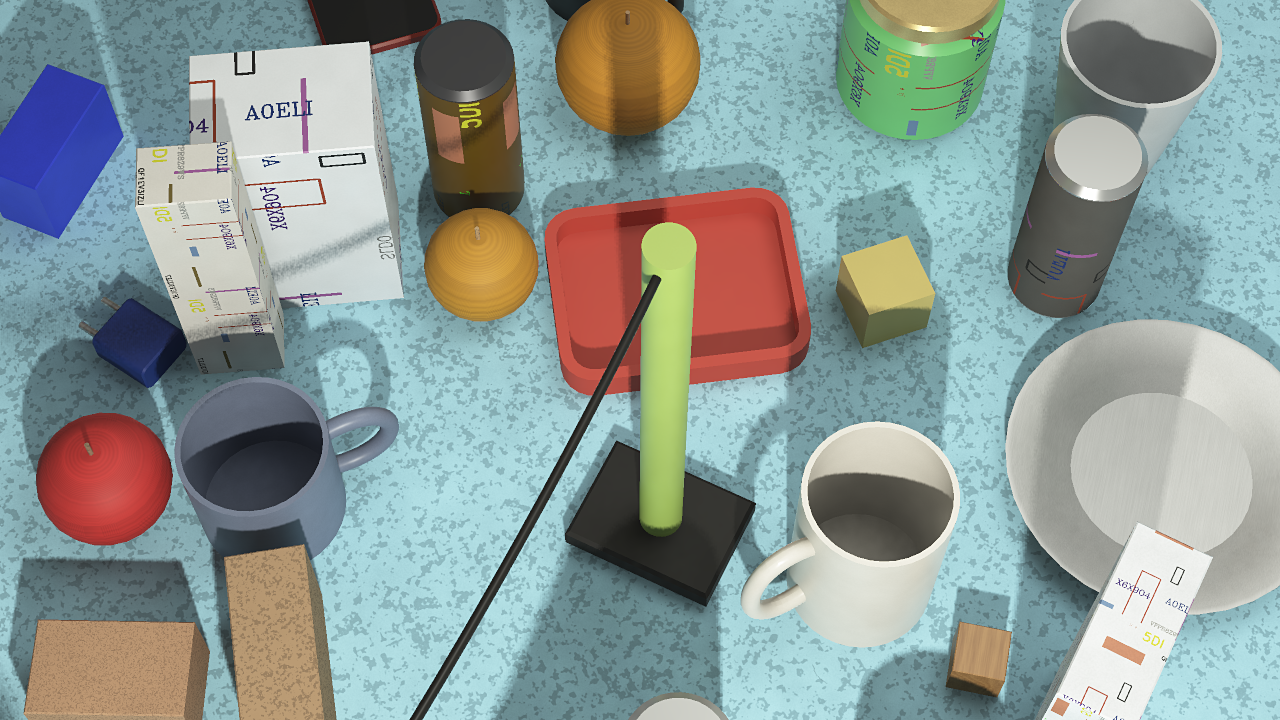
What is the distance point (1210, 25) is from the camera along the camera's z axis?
1181mm

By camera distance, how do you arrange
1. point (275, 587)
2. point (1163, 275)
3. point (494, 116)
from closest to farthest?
1. point (275, 587)
2. point (494, 116)
3. point (1163, 275)

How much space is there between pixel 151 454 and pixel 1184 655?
547 mm

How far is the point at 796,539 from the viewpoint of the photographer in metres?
1.079

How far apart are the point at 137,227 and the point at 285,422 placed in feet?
0.566

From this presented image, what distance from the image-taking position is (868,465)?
110.0 centimetres

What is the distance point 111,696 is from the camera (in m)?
1.065

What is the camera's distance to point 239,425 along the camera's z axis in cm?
114.9

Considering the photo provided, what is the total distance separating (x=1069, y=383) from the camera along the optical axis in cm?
118.2

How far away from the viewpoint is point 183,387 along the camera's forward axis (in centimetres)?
119.4

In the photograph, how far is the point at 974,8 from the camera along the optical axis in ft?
3.868

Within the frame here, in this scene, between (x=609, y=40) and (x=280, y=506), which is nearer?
(x=280, y=506)

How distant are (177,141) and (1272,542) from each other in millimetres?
659

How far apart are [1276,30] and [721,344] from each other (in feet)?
1.323

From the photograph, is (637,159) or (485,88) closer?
(485,88)

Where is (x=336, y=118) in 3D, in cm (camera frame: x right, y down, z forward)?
(-15.3, -12.2, 108.7)

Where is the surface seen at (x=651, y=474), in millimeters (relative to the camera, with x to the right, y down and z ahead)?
(6, 57, 1070)
